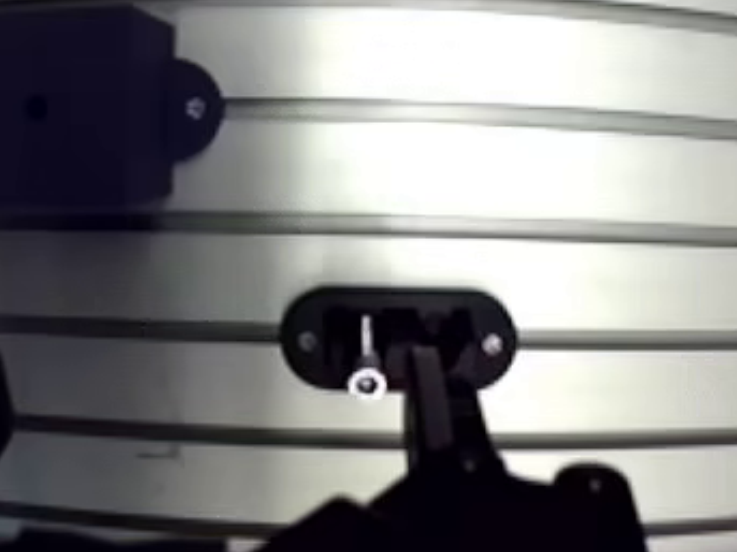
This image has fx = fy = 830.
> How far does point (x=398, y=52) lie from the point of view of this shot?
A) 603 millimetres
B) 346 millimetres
B)
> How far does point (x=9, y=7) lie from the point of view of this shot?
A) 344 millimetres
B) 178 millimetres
A)
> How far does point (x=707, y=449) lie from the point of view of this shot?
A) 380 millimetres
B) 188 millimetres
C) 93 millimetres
A)
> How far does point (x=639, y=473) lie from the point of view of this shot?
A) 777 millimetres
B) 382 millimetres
B)
